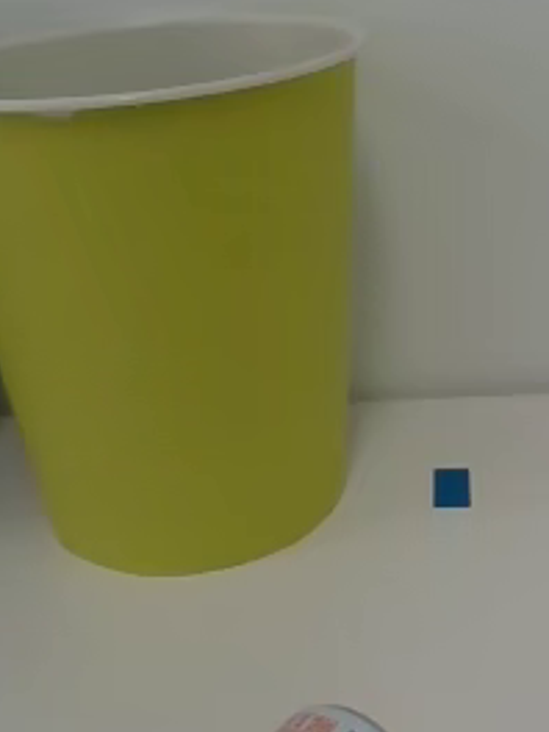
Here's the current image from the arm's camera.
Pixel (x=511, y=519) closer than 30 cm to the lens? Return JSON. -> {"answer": false}
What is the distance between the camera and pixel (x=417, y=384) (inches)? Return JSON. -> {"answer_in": 26.2}
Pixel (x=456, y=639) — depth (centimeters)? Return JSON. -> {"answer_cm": 46.1}
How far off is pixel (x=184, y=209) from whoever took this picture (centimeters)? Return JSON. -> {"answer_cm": 42.5}
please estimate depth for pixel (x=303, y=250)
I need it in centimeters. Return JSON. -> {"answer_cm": 46.7}
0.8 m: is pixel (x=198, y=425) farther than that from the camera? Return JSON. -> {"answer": false}
